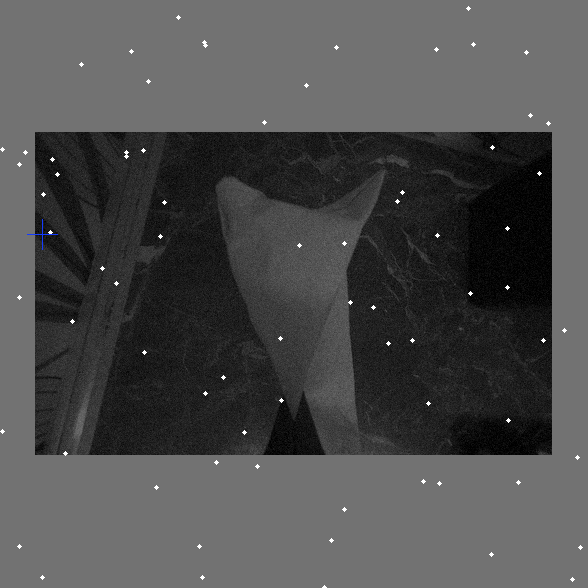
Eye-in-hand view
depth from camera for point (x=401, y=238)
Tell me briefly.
The camera is separated from point (x=401, y=238) by 23.3 cm.
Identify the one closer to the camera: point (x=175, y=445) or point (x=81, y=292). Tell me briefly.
Of point (x=175, y=445) and point (x=81, y=292), the shallower in depth is point (x=175, y=445).
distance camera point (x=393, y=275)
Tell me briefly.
Seen from the camera, point (x=393, y=275) lies at a depth of 22.6 cm.
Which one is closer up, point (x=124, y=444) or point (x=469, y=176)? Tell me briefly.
From the camera's viewpoint, the closer of point (x=124, y=444) and point (x=469, y=176) is point (x=124, y=444).
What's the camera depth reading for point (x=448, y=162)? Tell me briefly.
The depth of point (x=448, y=162) is 25.3 cm.
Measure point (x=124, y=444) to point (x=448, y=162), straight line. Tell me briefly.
The actual distance between point (x=124, y=444) and point (x=448, y=162) is close to 50.1 cm.
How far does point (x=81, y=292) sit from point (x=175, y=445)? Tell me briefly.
From point (x=175, y=445) to point (x=81, y=292) it is 21.3 cm.
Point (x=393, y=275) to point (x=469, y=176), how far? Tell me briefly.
Between point (x=393, y=275) and point (x=469, y=176), the distance is 18.3 cm.
